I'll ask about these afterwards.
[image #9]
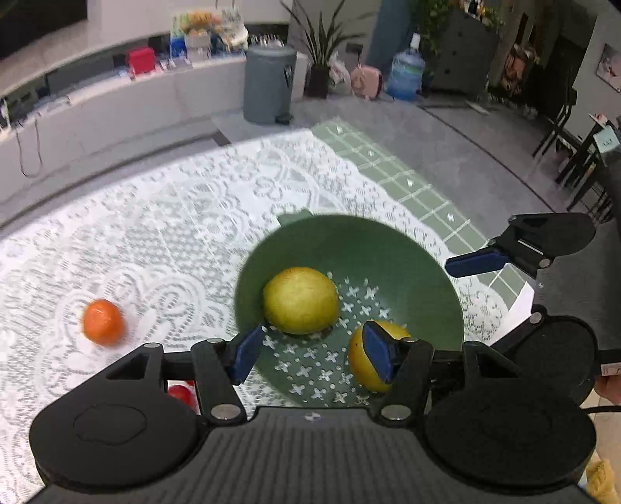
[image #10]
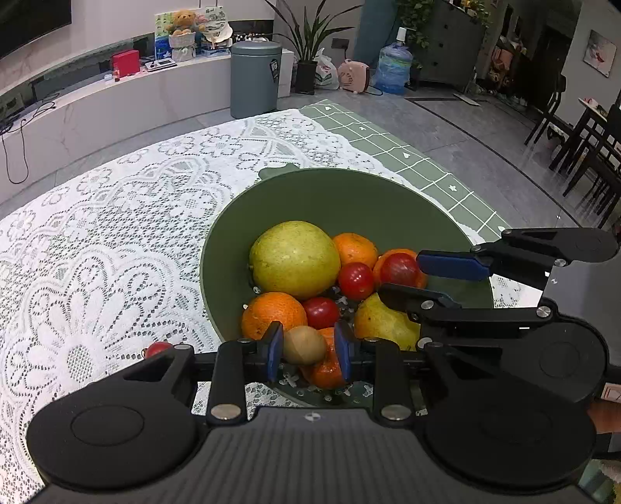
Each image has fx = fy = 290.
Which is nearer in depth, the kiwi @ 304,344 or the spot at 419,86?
the kiwi @ 304,344
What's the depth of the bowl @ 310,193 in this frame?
24 cm
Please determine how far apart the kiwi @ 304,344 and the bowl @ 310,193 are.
14 cm
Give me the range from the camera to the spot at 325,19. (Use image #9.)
138 cm
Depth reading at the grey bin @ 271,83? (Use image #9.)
120 cm
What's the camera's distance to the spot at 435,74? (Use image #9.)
201 cm
